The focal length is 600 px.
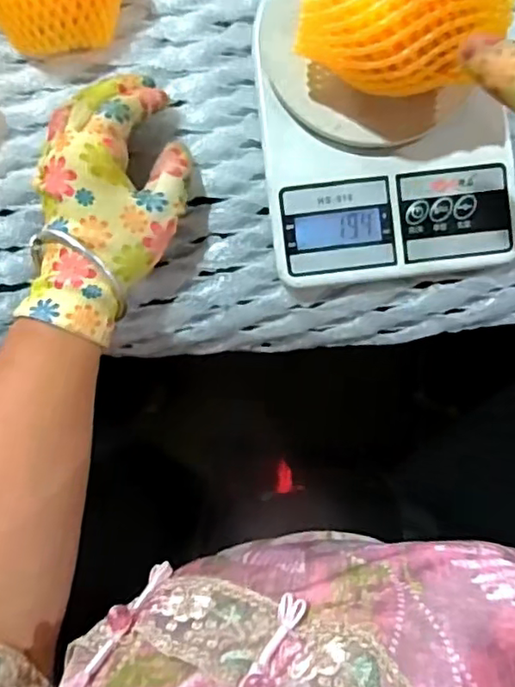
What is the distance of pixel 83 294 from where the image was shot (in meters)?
0.34

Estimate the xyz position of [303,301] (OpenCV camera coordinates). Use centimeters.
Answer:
(3.1, -2.9, 38.6)

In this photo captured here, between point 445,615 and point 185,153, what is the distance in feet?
0.92

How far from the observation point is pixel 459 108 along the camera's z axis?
345mm

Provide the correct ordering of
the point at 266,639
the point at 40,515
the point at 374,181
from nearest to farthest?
1. the point at 266,639
2. the point at 40,515
3. the point at 374,181

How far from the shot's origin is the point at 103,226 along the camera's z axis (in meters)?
0.34

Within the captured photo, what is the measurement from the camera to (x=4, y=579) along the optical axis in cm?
30.4

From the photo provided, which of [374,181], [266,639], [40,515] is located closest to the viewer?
[266,639]

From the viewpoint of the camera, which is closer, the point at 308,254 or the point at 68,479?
the point at 68,479

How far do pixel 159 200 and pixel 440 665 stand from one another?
0.867ft

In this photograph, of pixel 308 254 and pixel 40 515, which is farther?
pixel 308 254

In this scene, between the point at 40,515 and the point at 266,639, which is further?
the point at 40,515

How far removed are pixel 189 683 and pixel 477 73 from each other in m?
0.28

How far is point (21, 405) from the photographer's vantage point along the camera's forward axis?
1.051 feet

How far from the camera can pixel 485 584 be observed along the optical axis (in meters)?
0.27

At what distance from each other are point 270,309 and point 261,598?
17.9 cm

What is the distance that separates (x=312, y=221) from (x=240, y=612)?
0.22 m

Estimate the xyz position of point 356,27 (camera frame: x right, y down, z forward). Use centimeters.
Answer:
(5.1, -16.2, 29.2)

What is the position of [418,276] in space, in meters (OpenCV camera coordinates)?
(0.103, -0.044, 0.371)

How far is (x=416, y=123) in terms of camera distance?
13.68 inches

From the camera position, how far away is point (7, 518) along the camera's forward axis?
0.31 m

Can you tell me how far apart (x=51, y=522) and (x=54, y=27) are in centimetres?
28.5

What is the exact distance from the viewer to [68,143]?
1.098ft
